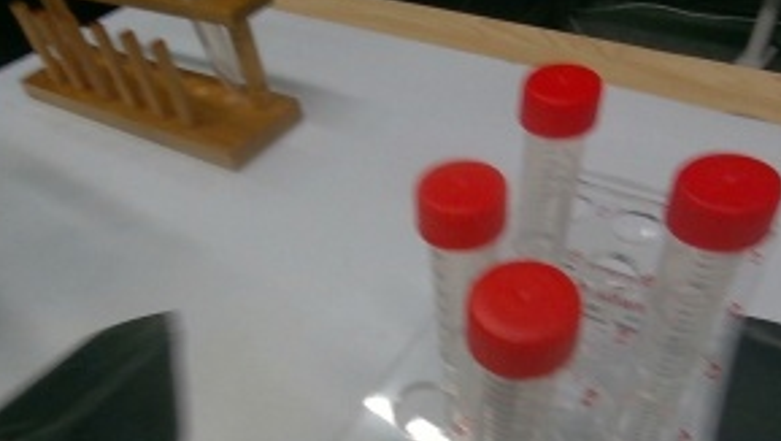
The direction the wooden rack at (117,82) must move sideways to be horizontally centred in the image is right.
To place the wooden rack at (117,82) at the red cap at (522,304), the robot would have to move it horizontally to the right in the image.
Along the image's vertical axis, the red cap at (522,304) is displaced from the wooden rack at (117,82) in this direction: down.
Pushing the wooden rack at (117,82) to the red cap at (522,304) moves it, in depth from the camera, closer
